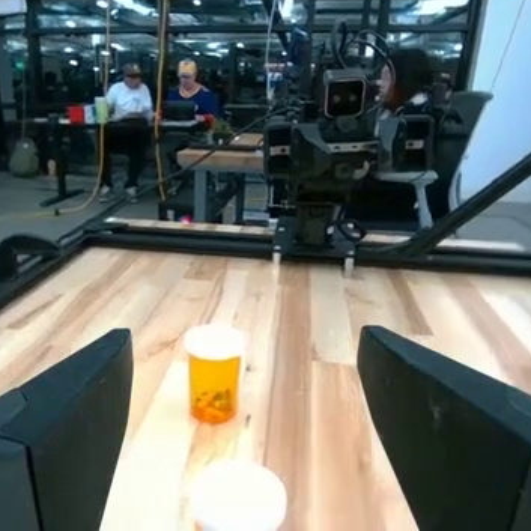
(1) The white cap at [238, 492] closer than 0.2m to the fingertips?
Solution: Yes.
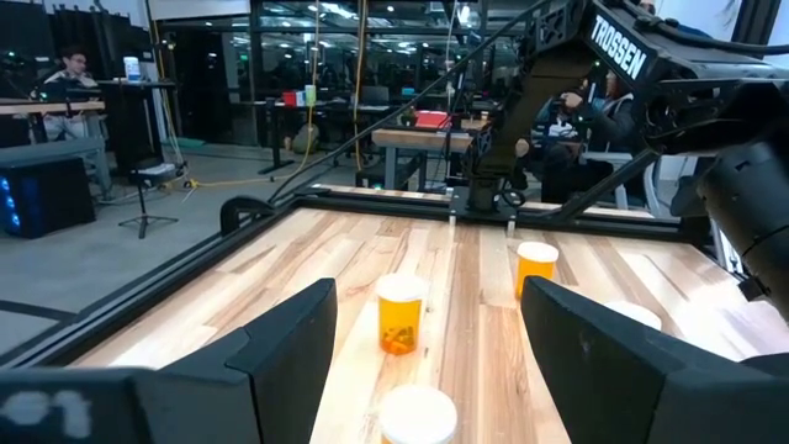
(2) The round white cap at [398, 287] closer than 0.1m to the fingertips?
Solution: No.
